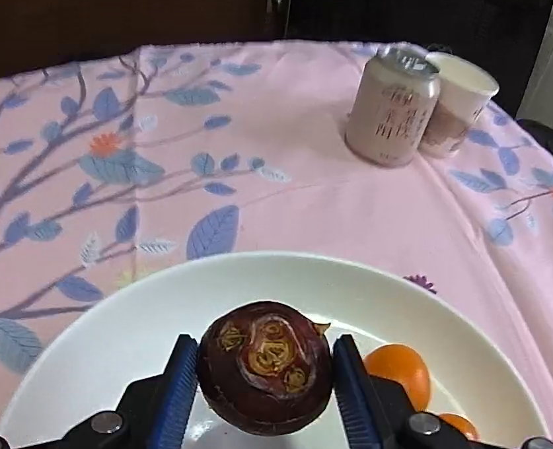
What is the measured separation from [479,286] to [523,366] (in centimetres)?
6.6

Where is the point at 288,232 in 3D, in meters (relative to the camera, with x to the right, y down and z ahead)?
(0.008, 0.005, 0.267)

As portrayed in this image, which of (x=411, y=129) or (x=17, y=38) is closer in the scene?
(x=411, y=129)

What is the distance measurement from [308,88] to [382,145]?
123 mm

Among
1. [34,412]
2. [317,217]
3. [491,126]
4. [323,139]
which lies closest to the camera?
[34,412]

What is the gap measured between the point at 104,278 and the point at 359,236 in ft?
0.548

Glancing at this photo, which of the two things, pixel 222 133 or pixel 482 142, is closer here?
pixel 222 133

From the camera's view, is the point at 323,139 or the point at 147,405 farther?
the point at 323,139

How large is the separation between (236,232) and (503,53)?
1.317 meters

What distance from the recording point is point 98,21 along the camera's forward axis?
0.800m

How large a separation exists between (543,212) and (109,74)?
44.1 centimetres

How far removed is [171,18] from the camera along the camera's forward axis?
2.852ft

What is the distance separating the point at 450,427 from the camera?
7.0cm

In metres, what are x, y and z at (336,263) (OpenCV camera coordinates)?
(0.031, 0.020, 0.207)

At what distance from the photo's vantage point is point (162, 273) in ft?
0.601

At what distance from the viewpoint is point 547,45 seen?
1198 mm

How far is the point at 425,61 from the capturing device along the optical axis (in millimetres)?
308

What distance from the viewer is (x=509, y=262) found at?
0.278m

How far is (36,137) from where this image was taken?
292mm

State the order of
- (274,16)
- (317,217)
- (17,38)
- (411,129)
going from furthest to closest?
1. (274,16)
2. (17,38)
3. (411,129)
4. (317,217)

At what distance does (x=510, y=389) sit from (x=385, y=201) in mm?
172

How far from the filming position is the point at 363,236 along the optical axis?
0.276 meters

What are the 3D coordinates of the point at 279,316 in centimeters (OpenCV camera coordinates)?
(0.1, 2.7, 11.6)
